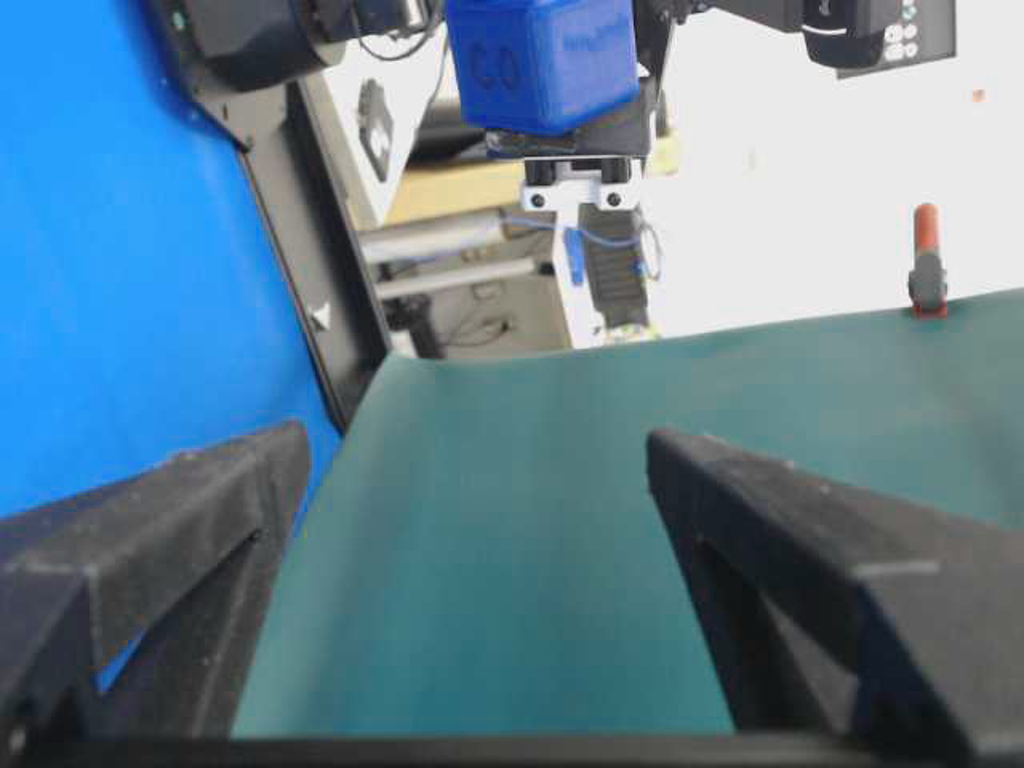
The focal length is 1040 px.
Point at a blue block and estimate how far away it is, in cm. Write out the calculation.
Location: (546, 64)
Endpoints: (456, 68), (636, 68)
Span in pixels = 636 - 456 = 180 px
Real span: about 5.3 cm
Depth = focal length * real span / span in pixels = 1040 * 5.3 / 180 = 30.6 cm
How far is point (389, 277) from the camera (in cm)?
252.5
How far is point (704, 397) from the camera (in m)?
0.874
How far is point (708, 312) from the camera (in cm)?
260.3
